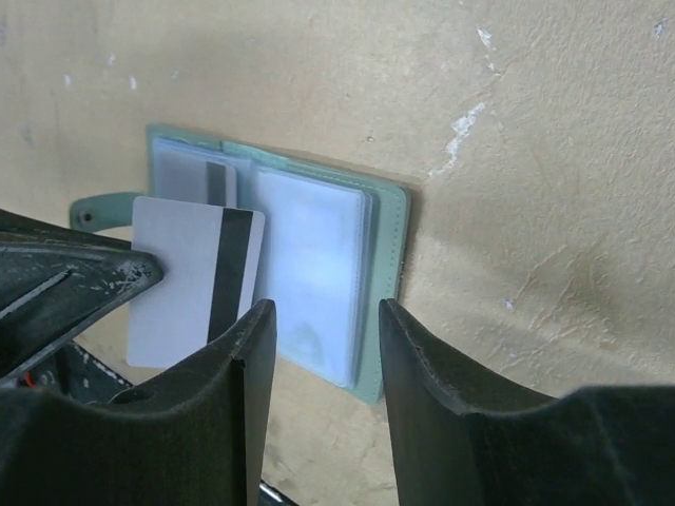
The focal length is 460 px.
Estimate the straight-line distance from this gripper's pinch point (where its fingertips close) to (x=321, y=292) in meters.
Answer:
0.06

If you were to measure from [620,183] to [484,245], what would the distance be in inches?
1.79

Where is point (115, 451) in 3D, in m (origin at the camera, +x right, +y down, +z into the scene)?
(-0.022, 0.020, 0.044)

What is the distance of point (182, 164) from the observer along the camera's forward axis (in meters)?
0.23

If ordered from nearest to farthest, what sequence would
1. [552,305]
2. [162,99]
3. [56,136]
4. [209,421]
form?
1. [209,421]
2. [552,305]
3. [162,99]
4. [56,136]

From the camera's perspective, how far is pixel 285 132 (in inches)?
7.87

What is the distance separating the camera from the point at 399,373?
0.10m

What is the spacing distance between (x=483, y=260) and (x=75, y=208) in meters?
0.21

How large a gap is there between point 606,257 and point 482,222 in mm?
40

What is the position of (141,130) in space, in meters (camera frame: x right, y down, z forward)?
(-0.111, -0.069, 0.257)

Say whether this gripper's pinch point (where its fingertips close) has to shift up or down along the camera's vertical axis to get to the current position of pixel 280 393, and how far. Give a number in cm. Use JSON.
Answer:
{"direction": "down", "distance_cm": 6.1}

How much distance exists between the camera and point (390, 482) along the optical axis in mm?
224

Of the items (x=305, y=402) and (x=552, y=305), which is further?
(x=305, y=402)

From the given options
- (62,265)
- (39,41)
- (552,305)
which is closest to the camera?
(552,305)

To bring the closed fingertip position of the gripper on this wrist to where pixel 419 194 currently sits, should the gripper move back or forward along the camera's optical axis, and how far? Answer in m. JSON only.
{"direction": "forward", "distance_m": 0.023}

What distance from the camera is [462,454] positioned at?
0.05m

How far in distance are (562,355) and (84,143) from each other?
0.30 m

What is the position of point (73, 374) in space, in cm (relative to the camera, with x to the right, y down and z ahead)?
(-24.5, 11.3, 41.7)

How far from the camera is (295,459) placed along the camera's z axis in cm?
26.3

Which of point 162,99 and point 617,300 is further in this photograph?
point 162,99

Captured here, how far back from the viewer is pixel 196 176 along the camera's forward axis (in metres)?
0.23

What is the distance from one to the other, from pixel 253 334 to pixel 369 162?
0.10 metres

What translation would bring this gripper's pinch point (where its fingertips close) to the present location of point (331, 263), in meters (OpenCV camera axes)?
(0.001, -0.013, 0.048)

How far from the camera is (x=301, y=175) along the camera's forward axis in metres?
0.20

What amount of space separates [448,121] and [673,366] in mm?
104

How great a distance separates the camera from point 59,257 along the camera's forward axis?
179mm

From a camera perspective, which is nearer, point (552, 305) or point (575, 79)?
point (575, 79)
